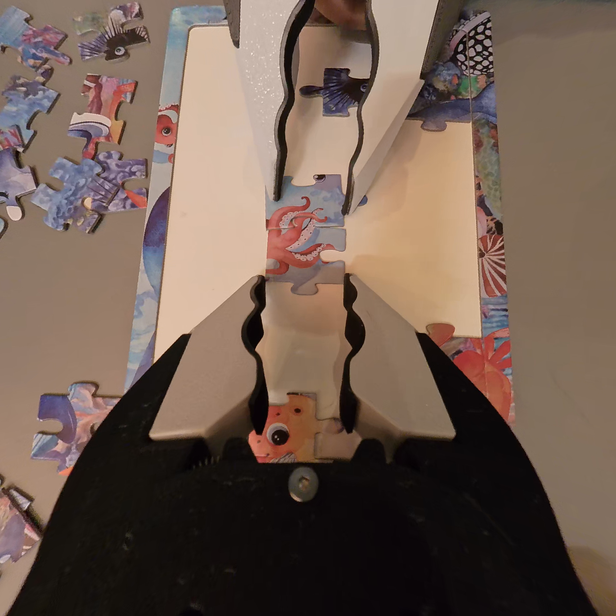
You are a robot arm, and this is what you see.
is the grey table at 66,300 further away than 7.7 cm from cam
yep
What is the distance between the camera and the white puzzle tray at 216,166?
16.3 cm or so.
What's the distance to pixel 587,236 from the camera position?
That's 15.4 cm.
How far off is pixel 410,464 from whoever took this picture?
The depth is 6.1 cm.
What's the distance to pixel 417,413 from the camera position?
Roughly 6.8 cm from the viewpoint.
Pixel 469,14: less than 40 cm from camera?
yep
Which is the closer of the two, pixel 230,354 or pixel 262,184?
That would be pixel 230,354.
